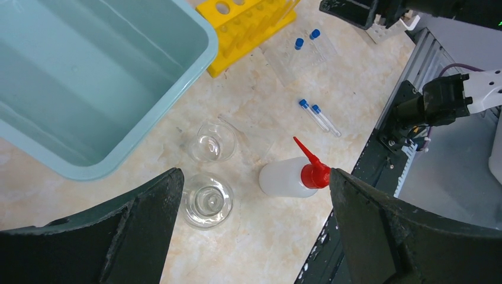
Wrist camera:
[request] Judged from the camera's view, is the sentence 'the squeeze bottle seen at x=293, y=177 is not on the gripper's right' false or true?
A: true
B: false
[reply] B
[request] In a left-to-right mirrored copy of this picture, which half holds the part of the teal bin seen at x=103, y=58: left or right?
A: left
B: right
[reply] B
